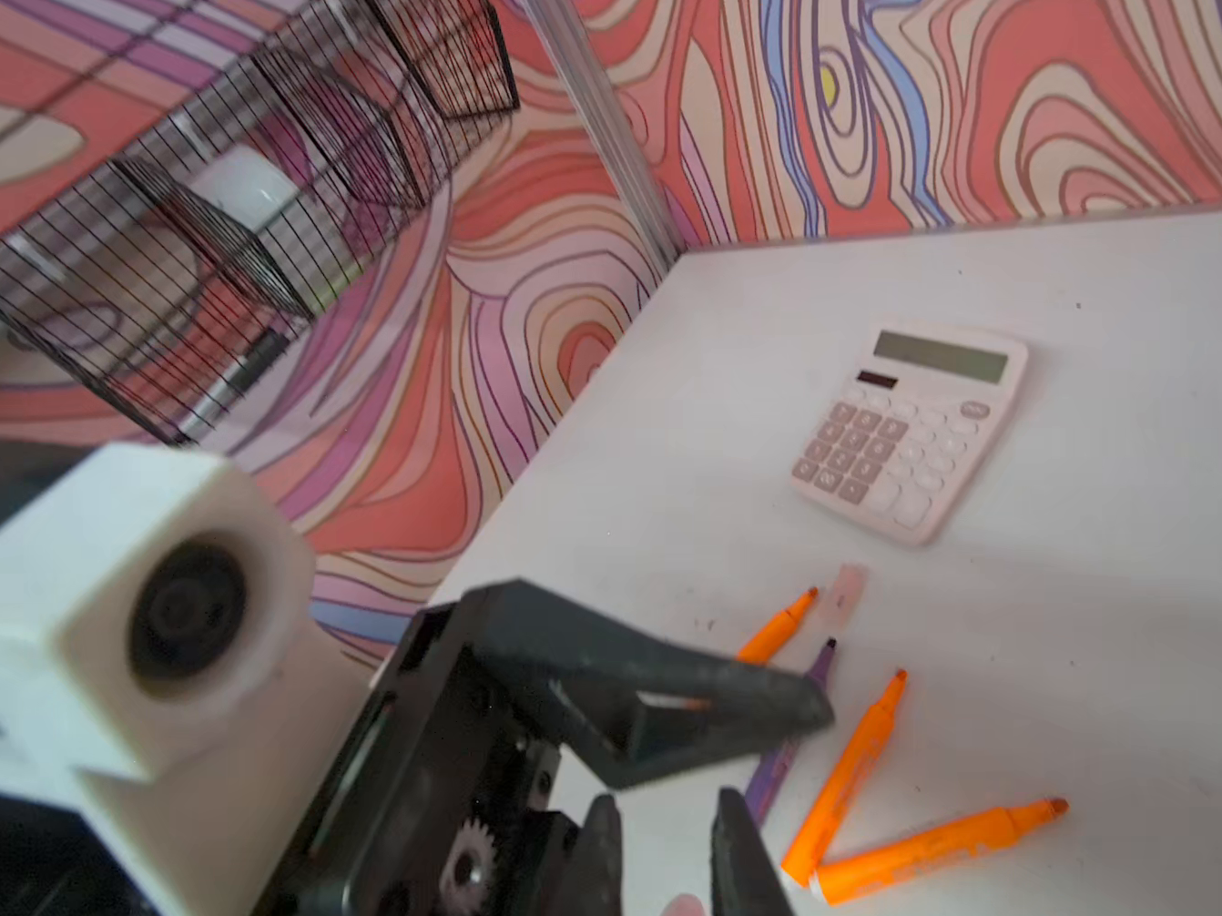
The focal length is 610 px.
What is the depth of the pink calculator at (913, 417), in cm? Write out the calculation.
Physical span ≈ 15.2 cm
Edges: (854, 522), (964, 328)
Span in the image = √((964 − 854)² + (522 − 328)²) = 223 px
Depth = focal length × physical span / span in the image = 610 × 15.2 / 223 = 41.6 cm
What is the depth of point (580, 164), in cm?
72.5
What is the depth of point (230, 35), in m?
0.47
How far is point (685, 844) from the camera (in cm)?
8.0
